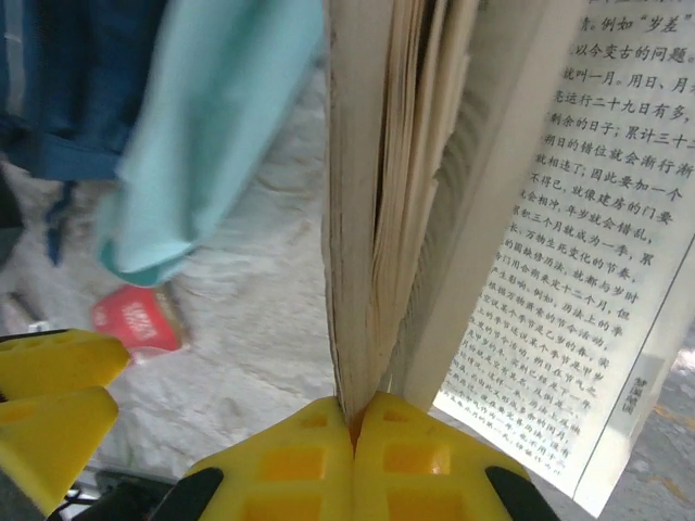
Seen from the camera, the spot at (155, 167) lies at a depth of 0.22 m.
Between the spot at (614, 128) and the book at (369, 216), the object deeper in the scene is the spot at (614, 128).
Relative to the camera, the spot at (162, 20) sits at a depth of 0.26 m.
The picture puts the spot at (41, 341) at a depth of 0.21 m.
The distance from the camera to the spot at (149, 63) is 0.26 m.
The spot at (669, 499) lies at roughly 0.18 m from the camera.
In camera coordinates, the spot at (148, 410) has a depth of 0.44 m.
